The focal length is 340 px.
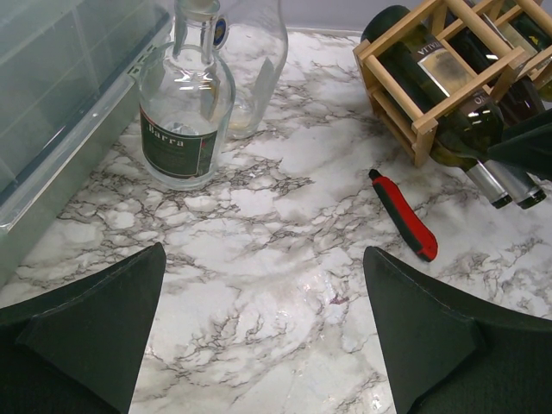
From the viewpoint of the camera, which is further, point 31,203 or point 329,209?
point 329,209

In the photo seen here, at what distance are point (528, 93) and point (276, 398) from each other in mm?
511

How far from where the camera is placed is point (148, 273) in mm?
131

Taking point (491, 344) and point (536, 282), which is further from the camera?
point (536, 282)

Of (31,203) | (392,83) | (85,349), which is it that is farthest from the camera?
(392,83)

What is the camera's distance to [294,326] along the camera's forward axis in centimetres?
38.8

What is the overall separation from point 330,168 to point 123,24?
1.048ft

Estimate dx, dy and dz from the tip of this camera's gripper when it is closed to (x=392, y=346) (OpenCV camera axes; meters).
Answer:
(0.045, 0.027, -0.035)

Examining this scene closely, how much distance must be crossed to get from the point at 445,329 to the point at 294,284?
339 millimetres

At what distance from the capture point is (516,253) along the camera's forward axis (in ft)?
1.82

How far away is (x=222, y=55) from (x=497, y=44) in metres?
0.29

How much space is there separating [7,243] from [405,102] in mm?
401

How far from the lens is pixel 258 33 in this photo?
14.19 inches

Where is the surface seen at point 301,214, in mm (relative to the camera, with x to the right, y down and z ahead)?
(31, 4, 460)

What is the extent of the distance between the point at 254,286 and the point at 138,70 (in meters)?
0.26

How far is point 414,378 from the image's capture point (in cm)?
9.6

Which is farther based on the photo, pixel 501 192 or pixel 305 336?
pixel 501 192

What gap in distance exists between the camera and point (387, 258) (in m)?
0.12

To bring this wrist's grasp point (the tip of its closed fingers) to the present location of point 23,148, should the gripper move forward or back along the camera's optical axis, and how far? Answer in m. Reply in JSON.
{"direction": "forward", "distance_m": 0.106}

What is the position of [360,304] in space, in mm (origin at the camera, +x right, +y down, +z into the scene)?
(104, 118, 426)

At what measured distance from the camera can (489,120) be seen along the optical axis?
37.5 centimetres

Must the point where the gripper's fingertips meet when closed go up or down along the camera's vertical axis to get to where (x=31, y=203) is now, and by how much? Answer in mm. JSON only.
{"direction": "up", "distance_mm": 24}

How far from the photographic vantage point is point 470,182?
600 millimetres

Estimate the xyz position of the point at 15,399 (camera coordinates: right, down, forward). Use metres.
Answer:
(-0.053, 0.038, 0.068)

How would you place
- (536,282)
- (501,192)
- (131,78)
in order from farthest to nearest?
(536,282) > (501,192) > (131,78)

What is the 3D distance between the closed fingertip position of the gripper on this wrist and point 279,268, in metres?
0.27

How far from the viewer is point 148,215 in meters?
0.40
